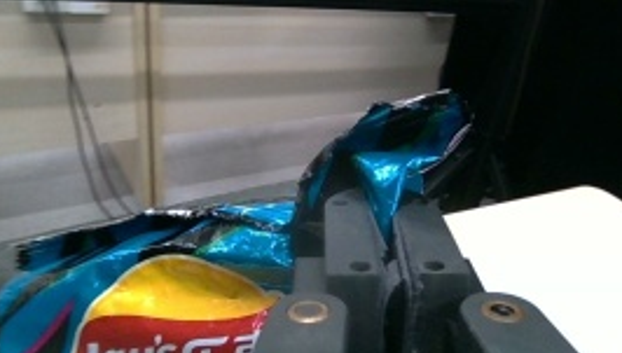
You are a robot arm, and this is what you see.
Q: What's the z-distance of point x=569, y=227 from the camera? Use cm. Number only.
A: 50.3
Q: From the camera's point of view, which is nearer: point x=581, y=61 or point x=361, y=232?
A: point x=361, y=232
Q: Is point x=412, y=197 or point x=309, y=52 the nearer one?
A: point x=412, y=197
